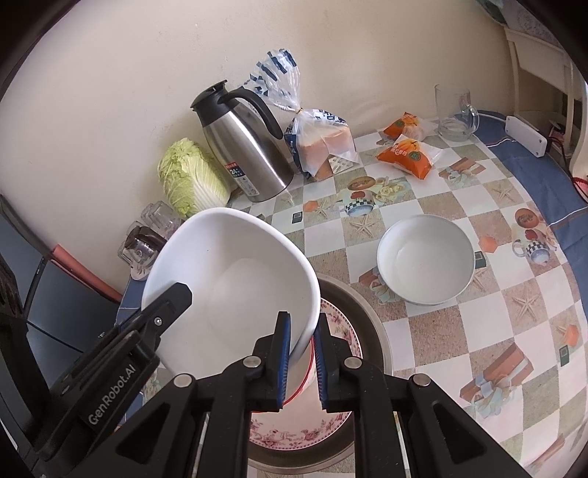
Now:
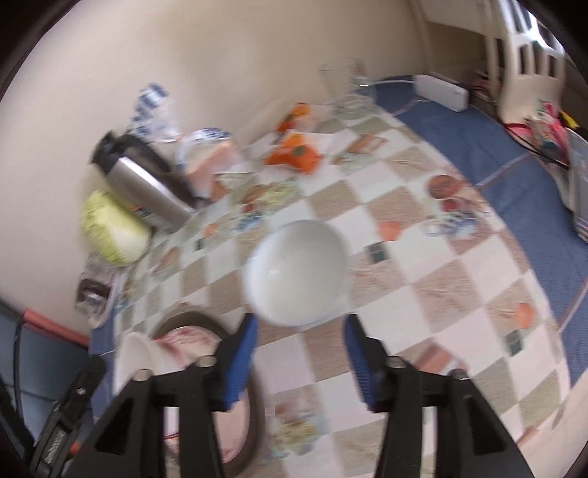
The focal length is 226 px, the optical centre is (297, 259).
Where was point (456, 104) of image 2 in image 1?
[538, 150]
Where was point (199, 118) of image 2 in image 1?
[310, 99]
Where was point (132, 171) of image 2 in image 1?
[237, 127]
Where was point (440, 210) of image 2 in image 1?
[524, 237]
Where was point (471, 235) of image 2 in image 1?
[544, 262]
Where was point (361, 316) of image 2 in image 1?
[461, 311]
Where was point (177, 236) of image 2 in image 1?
[266, 206]
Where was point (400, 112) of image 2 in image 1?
[491, 145]
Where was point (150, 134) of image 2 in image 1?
[269, 97]
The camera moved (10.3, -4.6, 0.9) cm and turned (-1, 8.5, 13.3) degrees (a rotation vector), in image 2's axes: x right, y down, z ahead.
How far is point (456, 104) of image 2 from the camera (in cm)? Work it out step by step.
In image 1: (538, 150)
Lens distortion: too large to triangulate
Depth by eye ≈ 26.7 cm
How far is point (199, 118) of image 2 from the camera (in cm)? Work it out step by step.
In image 1: (310, 99)
Lens distortion: too large to triangulate
Depth by eye ≈ 40.1 cm
